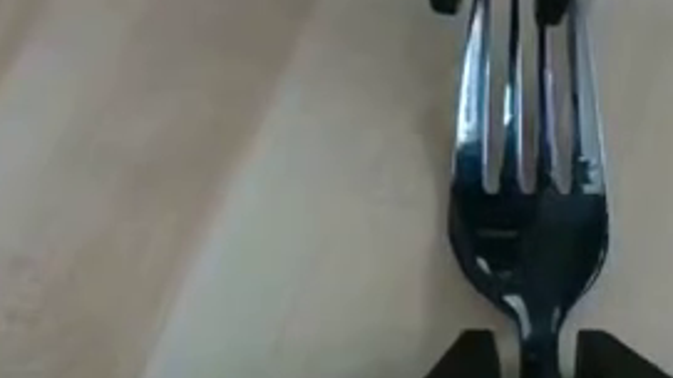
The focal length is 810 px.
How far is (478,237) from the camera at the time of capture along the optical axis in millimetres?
111

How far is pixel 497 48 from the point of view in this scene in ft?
0.434

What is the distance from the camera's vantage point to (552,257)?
4.20 inches

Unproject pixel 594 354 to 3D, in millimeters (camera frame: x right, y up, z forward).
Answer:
(32, -20, 94)

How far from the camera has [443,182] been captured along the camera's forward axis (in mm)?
128

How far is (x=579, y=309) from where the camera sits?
115 mm

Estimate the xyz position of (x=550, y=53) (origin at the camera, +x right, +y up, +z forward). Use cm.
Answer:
(3.5, 2.2, 12.8)

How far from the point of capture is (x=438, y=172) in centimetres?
12.9

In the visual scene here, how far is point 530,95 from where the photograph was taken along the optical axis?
12.5 cm

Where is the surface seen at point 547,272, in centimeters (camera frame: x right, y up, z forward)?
(2.8, -1.1, 10.5)

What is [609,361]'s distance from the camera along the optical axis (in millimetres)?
92

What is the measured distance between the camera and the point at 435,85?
136mm
